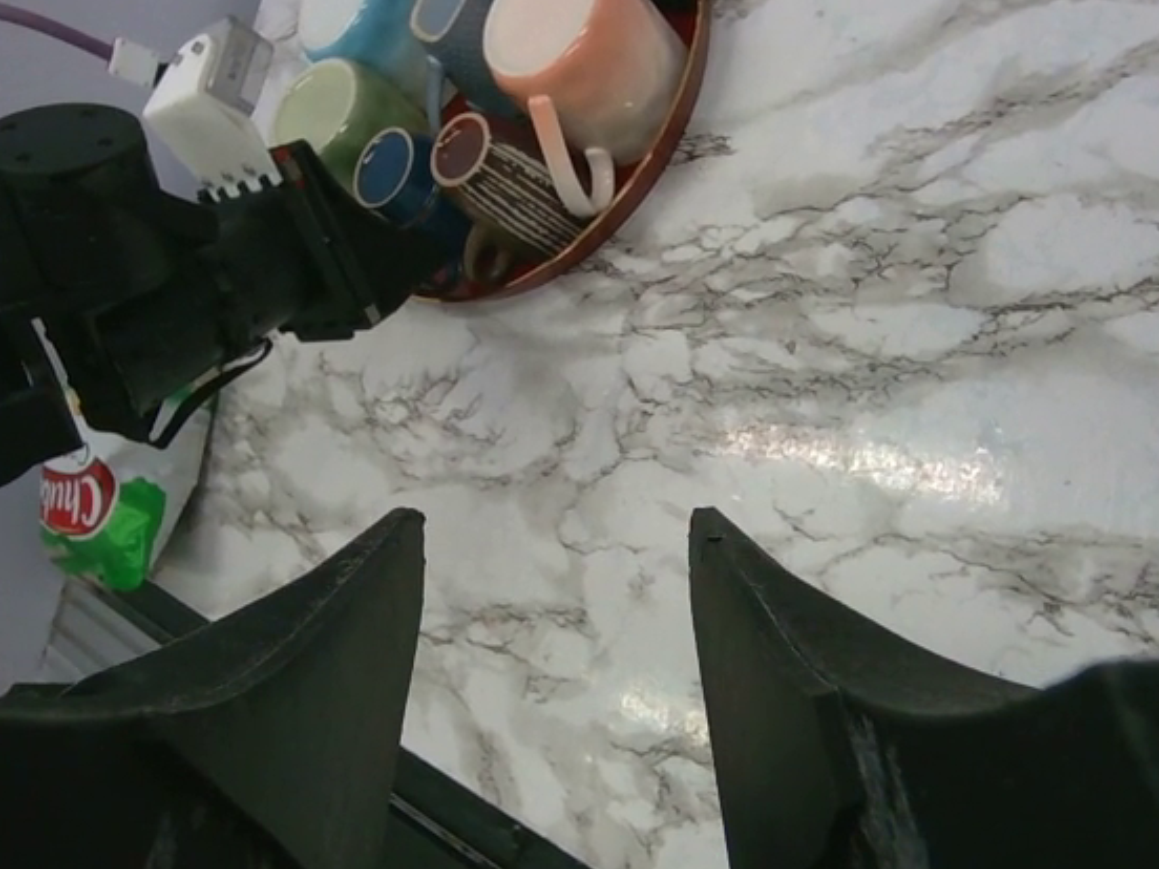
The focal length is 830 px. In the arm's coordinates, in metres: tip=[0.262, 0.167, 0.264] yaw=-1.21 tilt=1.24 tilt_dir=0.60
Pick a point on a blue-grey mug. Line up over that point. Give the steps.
Blue-grey mug: at (452, 5)
Going straight down, the gripper lands at: (912, 603)
Offset right in the image ≈ -0.181 m
Offset up in the image ≈ 0.327 m
Image right, in the arm's axes = (cos(yaw), sin(yaw)) = (cos(-1.21), sin(-1.21)) = (0.353, -0.936)
Image up, in the arm's axes = (-sin(yaw), cos(yaw)) = (0.936, 0.353)
Move = offset right · image right + offset up · image up = -0.181 · (0.353, -0.936) + 0.327 · (0.936, 0.353) = (0.242, 0.285) m
Goal = tip + move = (0.262, 0.167) + (0.242, 0.285) = (0.504, 0.452) m
Distance to move = √(0.242² + 0.285²) = 0.374 m
Lined up already (within 0.02 m)? 0.374 ≥ 0.02, so no
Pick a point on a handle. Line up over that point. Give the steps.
Handle: at (578, 204)
Going straight down, the gripper lands at: (912, 603)
Offset right in the image ≈ -0.138 m
Offset up in the image ≈ 0.215 m
Image right, in the arm's axes = (cos(yaw), sin(yaw)) = (cos(-1.21), sin(-1.21)) = (0.353, -0.936)
Image up, in the arm's axes = (-sin(yaw), cos(yaw)) = (0.936, 0.353)
Move = offset right · image right + offset up · image up = -0.138 · (0.353, -0.936) + 0.215 · (0.936, 0.353) = (0.153, 0.205) m
Goal = tip + move = (0.262, 0.167) + (0.153, 0.205) = (0.415, 0.372) m
Distance to move = √(0.153² + 0.205²) = 0.256 m
Lined up already (within 0.02 m)? 0.256 ≥ 0.02, so no
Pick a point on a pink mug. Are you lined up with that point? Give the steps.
Pink mug: at (584, 53)
Going straight down, the gripper lands at: (912, 603)
Offset right in the image ≈ -0.099 m
Offset up in the image ≈ 0.261 m
Image right, in the arm's axes = (cos(yaw), sin(yaw)) = (cos(-1.21), sin(-1.21)) = (0.353, -0.936)
Image up, in the arm's axes = (-sin(yaw), cos(yaw)) = (0.936, 0.353)
Move = offset right · image right + offset up · image up = -0.099 · (0.353, -0.936) + 0.261 · (0.936, 0.353) = (0.209, 0.185) m
Goal = tip + move = (0.262, 0.167) + (0.209, 0.185) = (0.471, 0.352) m
Distance to move = √(0.209² + 0.185²) = 0.279 m
Lined up (within 0.02 m)? 0.279 ≥ 0.02, so no
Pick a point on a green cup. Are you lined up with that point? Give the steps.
Green cup: at (336, 106)
Going straight down, the gripper lands at: (912, 603)
Offset right in the image ≈ -0.272 m
Offset up in the image ≈ 0.301 m
Image right, in the arm's axes = (cos(yaw), sin(yaw)) = (cos(-1.21), sin(-1.21)) = (0.353, -0.936)
Image up, in the arm's axes = (-sin(yaw), cos(yaw)) = (0.936, 0.353)
Move = offset right · image right + offset up · image up = -0.272 · (0.353, -0.936) + 0.301 · (0.936, 0.353) = (0.186, 0.361) m
Goal = tip + move = (0.262, 0.167) + (0.186, 0.361) = (0.448, 0.528) m
Distance to move = √(0.186² + 0.361²) = 0.406 m
Lined up (within 0.02 m)? 0.406 ≥ 0.02, so no
